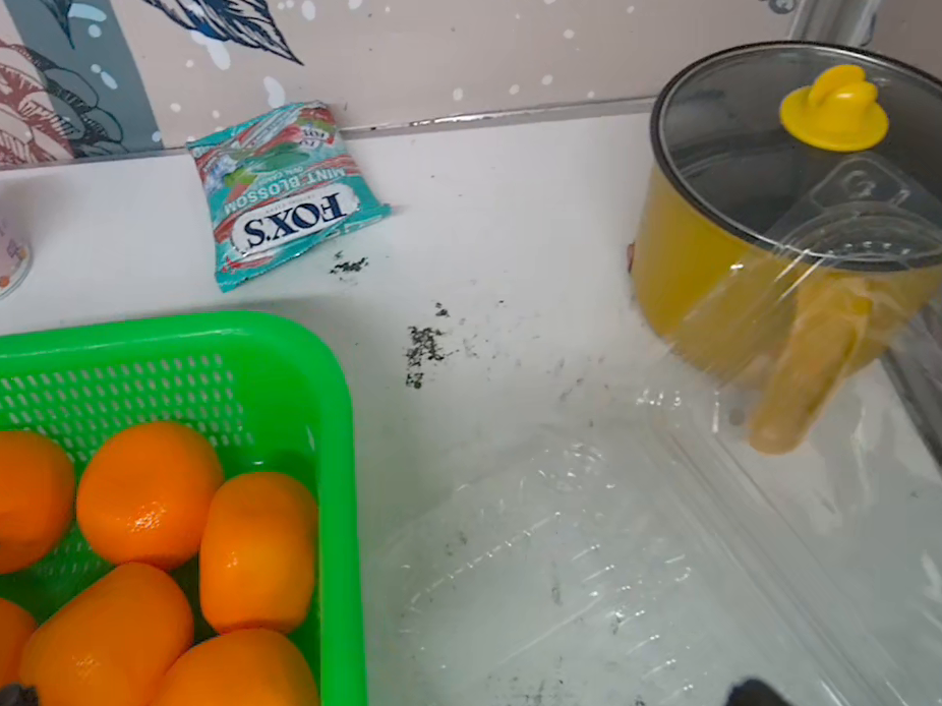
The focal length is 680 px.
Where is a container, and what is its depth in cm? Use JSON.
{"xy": [788, 127], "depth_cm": 35.4}
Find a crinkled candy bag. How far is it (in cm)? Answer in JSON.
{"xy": [287, 191], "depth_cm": 51.7}
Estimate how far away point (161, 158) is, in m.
0.604
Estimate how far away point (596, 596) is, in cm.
35.9
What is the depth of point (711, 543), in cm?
37.0
